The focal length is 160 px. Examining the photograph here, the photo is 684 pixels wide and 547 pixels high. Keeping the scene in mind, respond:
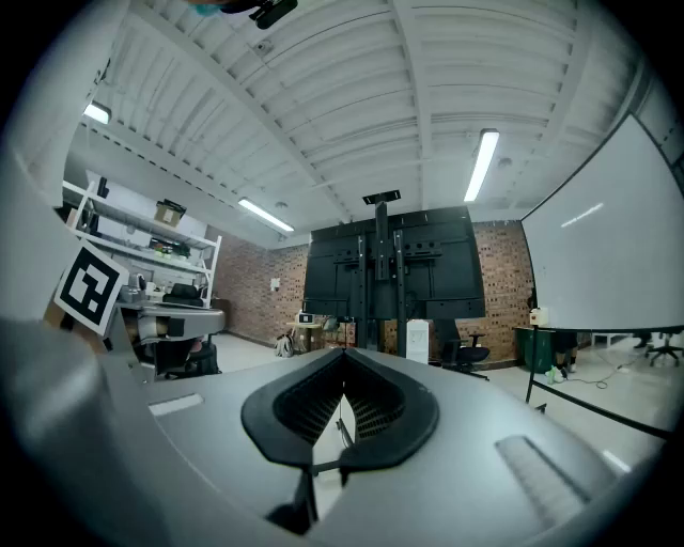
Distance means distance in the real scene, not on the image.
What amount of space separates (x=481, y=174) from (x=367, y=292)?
193.6 centimetres

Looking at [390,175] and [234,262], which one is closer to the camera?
[390,175]

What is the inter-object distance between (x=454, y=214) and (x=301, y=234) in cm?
335.9

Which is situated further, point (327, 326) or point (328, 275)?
point (327, 326)

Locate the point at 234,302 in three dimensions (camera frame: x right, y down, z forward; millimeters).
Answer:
(-3224, 942, 4227)

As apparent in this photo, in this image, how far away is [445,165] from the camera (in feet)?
5.494

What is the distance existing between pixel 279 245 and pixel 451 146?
13.012 ft

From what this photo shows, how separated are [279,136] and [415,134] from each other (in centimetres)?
151.2

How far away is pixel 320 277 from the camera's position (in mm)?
1171

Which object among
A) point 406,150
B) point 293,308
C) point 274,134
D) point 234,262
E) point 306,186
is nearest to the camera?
point 274,134

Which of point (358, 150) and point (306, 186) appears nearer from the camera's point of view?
point (358, 150)

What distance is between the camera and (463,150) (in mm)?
1438

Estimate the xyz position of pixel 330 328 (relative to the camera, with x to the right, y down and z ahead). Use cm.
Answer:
(-19.2, 89.6, 243.1)

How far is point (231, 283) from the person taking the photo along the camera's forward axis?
175.84 inches

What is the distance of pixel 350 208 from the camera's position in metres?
3.025

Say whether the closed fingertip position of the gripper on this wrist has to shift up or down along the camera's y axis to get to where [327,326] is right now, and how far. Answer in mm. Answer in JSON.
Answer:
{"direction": "down", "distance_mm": 818}

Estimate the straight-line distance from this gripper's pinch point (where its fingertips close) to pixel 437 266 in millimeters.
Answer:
916

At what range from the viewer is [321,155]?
1.808 m

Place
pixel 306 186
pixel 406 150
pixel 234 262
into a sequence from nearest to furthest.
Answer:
pixel 406 150 < pixel 306 186 < pixel 234 262

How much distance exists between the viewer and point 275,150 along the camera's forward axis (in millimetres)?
1660

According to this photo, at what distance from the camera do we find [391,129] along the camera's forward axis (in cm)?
140.2

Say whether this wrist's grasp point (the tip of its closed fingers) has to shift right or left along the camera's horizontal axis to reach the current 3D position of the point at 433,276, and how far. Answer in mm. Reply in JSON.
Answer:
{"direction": "right", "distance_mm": 515}

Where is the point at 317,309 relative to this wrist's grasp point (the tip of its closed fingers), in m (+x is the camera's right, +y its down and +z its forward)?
(-0.167, 0.210, 0.983)

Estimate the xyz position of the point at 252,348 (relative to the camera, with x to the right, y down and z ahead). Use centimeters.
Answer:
(-202.2, 174.0, 313.6)

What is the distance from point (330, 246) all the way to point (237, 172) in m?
2.121

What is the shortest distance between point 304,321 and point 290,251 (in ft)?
6.027

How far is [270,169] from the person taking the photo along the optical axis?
197.7 centimetres
